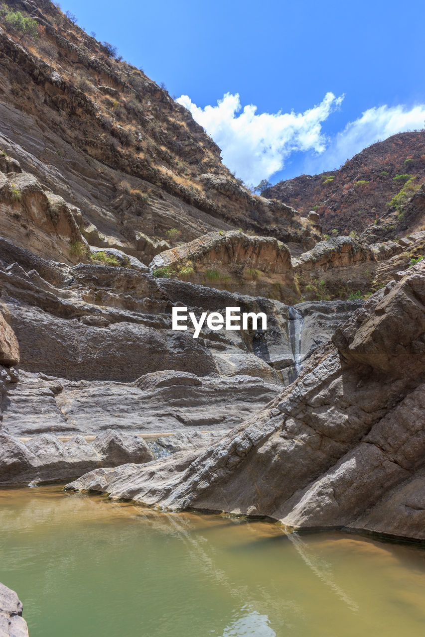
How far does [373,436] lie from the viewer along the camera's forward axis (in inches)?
160

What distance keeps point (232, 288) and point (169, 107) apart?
41.8 m

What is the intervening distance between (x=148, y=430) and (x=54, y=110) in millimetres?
29888

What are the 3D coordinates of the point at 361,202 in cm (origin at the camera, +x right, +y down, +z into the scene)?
(2334, -1815, 6156)

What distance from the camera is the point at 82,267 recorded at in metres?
14.2

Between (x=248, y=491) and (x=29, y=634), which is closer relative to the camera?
(x=29, y=634)

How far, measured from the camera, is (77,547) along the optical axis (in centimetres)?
329

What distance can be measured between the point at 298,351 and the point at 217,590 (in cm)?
1509

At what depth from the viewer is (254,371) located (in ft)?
43.6

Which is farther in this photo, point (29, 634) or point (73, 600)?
point (73, 600)

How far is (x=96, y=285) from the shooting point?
46.1ft

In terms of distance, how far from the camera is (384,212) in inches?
2203

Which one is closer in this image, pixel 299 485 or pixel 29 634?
pixel 29 634

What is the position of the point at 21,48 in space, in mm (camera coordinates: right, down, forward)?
(-13988, -19813, 28797)

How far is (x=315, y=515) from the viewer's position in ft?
12.5

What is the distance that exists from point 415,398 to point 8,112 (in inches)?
1163

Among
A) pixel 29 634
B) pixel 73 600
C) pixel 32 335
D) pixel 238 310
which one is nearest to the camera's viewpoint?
pixel 29 634

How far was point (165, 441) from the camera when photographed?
7.46 meters

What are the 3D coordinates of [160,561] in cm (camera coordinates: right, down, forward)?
(-40, 187, 302)

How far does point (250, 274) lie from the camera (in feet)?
75.5

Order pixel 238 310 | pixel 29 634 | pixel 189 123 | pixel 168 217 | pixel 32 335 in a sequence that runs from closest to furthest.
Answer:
pixel 29 634 → pixel 32 335 → pixel 238 310 → pixel 168 217 → pixel 189 123

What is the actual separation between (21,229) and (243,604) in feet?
47.8

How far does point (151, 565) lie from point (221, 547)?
687 millimetres
